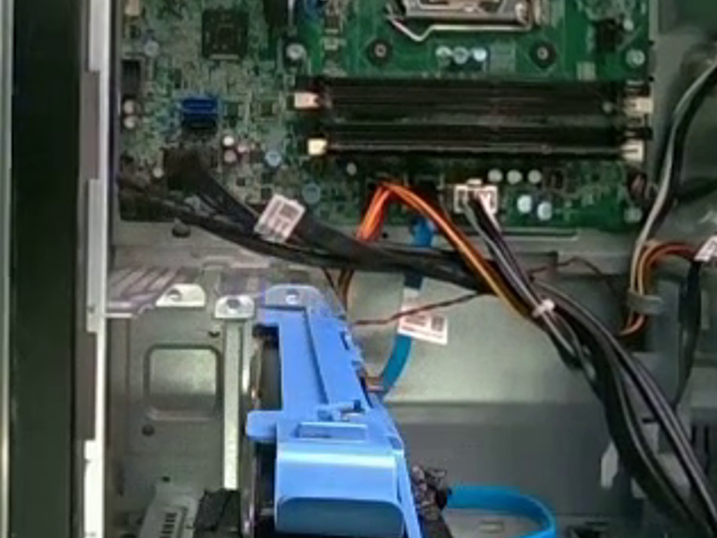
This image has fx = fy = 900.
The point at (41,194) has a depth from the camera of 0.25 m.
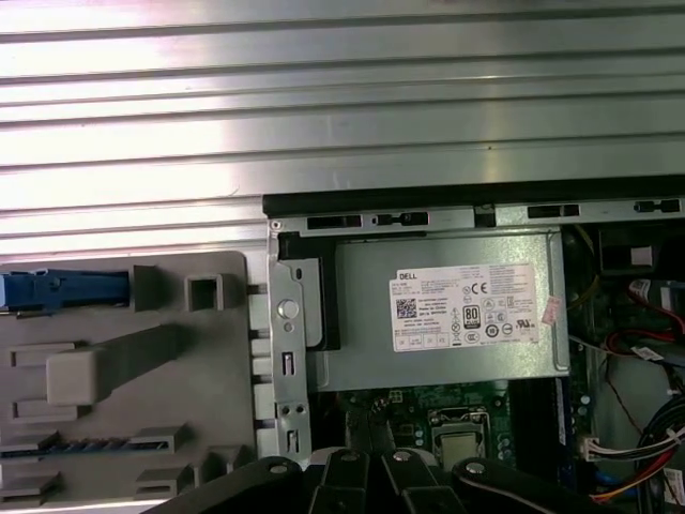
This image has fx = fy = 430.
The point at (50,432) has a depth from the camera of 0.36 m.
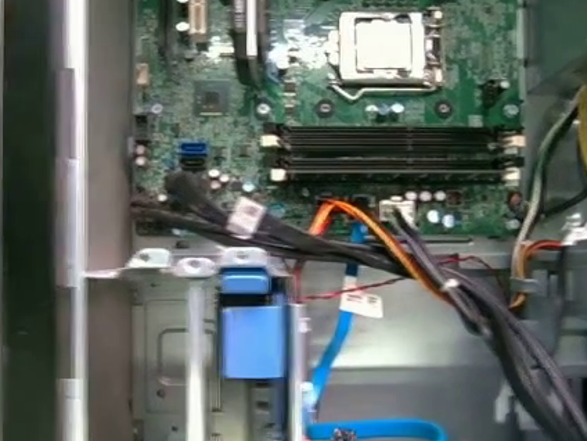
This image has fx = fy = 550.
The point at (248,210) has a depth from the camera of 0.27 m.
